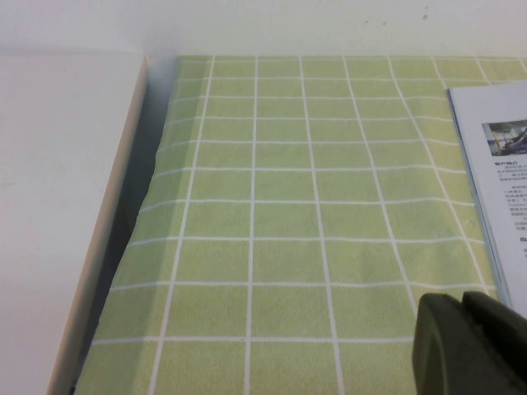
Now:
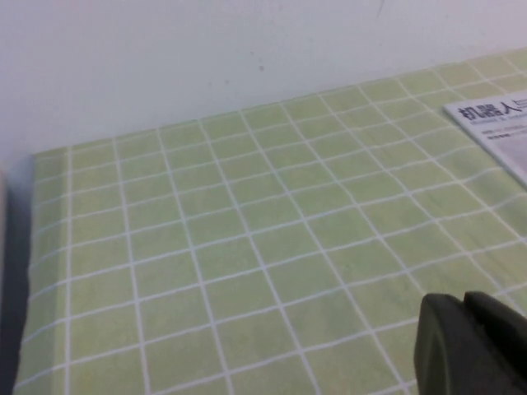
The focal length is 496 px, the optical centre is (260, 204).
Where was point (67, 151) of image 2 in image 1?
[210, 59]
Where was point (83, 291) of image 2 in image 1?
[205, 181]
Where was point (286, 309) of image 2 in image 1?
[400, 247]
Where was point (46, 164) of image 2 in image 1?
[189, 67]
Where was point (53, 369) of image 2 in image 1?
[167, 238]
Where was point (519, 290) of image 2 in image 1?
out of view
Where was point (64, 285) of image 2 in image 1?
[189, 172]
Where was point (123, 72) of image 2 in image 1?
out of view
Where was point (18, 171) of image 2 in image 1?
[162, 69]
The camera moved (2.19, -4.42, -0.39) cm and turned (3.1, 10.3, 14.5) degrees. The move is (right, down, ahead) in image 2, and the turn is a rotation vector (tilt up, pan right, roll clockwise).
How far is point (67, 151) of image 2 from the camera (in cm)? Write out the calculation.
Same point in image 1: (210, 59)
Lens distortion: small
Corrected for the turn = (210, 59) rotated by (-3.1, -10.3, -14.5) degrees = (87, 111)
Disparity in y = 111 - 151 = -40 px
Pixels from centre = 111 - 204 = -93 px
Depth = (focal length * move down - pixels from centre * move ahead) / disparity = (496 * (-4.42) - (-93) * (-0.39)) / (-40) = (-2192.32 - 36.27) / (-40) = -2228.59 / (-40) = 55.7 cm
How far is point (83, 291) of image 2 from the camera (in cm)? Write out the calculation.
Same point in image 1: (205, 181)
Lens distortion: small
Corrected for the turn = (205, 181) rotated by (-3.1, -10.3, -14.5) degrees = (112, 234)
Disparity in y = 234 - 291 = -57 px
Pixels from centre = 234 - 204 = 30 px
Depth = (focal length * move down - pixels from centre * move ahead) / disparity = (496 * (-4.42) - 30 * (-0.39)) / (-57) = (-2192.32 - (-11.7)) / (-57) = -2180.62 / (-57) = 38.3 cm
